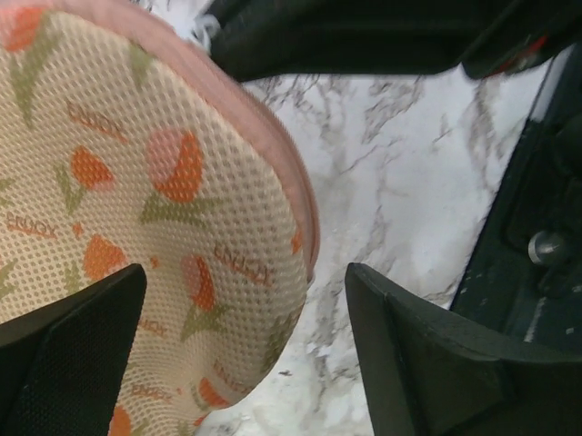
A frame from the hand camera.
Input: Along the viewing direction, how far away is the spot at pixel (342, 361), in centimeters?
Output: 29
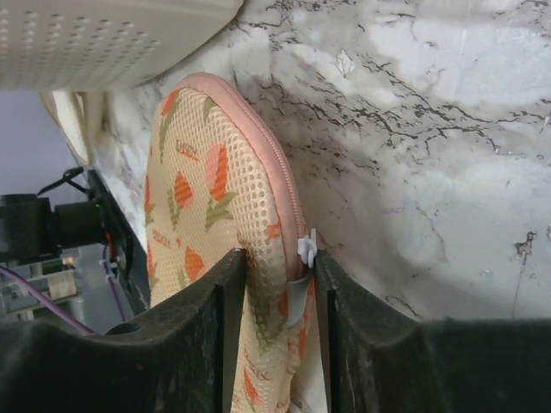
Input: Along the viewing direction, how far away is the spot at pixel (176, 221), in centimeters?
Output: 21
